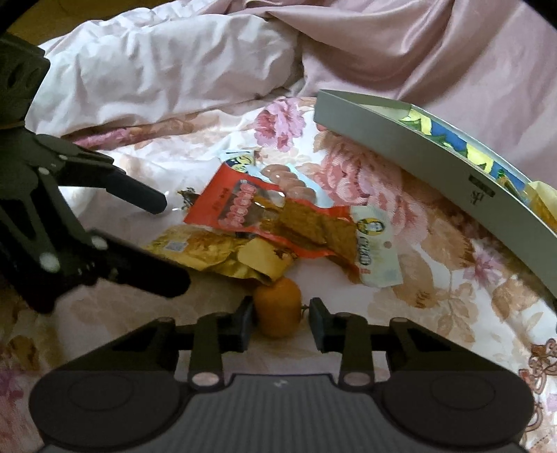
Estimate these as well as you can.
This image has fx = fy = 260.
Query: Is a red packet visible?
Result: Yes
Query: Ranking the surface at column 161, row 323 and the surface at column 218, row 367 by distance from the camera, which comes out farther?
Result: The surface at column 161, row 323
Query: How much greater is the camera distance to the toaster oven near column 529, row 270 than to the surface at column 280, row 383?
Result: No toaster oven in this image
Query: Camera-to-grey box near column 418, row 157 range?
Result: 17.9 cm
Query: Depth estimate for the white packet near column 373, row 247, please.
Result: 21.1 cm
